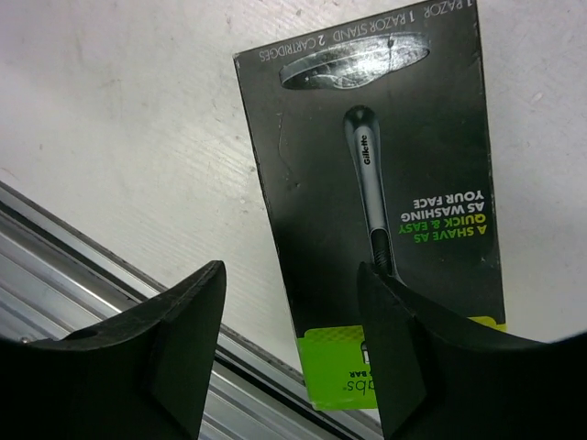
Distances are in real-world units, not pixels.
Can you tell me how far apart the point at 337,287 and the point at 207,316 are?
0.070 m

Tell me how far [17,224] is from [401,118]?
0.921ft

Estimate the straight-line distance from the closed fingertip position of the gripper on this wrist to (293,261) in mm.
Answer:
21

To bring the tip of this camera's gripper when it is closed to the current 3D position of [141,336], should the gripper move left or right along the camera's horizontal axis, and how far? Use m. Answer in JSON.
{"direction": "left", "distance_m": 0.027}

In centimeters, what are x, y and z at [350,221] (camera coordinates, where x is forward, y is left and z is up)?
(16.0, -2.6, -0.1)

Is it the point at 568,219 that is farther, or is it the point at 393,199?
the point at 568,219

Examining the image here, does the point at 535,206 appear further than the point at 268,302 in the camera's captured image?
No

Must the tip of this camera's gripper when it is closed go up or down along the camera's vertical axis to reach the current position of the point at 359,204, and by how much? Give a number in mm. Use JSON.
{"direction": "up", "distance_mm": 25}

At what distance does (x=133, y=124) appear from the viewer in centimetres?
22.8

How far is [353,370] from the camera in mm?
178

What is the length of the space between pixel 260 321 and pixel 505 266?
0.154 m

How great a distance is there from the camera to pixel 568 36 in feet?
0.559

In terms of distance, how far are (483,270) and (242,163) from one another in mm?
141

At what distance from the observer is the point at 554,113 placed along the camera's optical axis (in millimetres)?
179

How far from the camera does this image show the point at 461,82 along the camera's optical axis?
0.137 metres

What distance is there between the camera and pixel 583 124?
178 mm

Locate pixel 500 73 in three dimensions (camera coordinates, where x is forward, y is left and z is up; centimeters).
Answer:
(18.0, -10.5, 7.3)

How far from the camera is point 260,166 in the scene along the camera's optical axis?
16.1 centimetres

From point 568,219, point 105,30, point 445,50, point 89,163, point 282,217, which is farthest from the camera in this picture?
point 89,163

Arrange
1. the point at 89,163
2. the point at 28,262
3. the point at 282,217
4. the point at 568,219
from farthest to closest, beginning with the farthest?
the point at 28,262, the point at 89,163, the point at 568,219, the point at 282,217

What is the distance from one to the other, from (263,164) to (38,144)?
18.5 centimetres

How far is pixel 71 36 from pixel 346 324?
237 mm

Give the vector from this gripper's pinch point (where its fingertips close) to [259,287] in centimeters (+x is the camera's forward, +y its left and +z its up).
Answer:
(8.8, 1.8, -2.6)

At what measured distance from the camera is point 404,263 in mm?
159

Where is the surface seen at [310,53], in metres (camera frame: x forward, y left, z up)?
(0.145, -0.008, 0.067)

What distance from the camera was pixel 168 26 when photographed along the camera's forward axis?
20.8 cm

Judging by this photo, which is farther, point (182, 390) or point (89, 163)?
point (89, 163)
